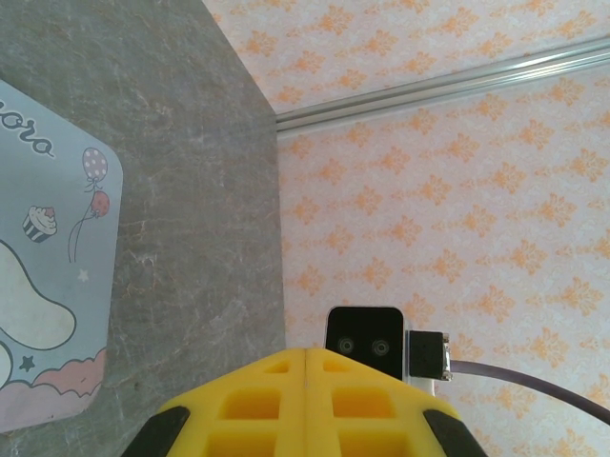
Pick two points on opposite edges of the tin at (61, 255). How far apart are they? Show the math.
Actual size ≈ 12.9 cm
Edges: (61, 117), (61, 418)
Size in pixels = 418 − 117 = 301 px
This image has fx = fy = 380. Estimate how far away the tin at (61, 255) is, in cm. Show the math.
Depth = focal length × actual size / size in pixels = 380 × 12.9 / 301 = 16.3 cm
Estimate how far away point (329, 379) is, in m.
0.074
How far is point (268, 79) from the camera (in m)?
0.691
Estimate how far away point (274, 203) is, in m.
0.675
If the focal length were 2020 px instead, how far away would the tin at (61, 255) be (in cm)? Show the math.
Depth = focal length × actual size / size in pixels = 2020 × 12.9 / 301 = 86.6 cm
